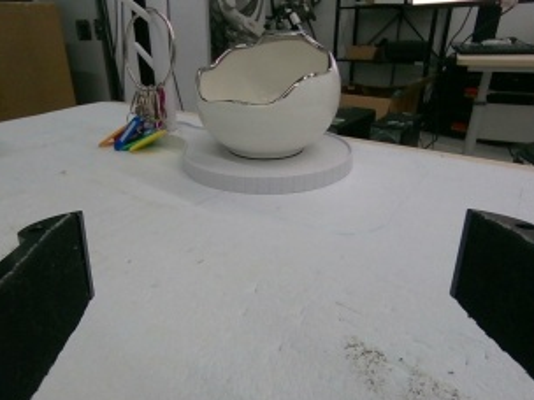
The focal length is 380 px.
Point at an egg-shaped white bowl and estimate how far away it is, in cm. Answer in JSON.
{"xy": [269, 85], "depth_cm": 39.6}
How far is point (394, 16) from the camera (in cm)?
294.6
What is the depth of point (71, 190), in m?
0.35
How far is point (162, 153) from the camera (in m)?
0.44
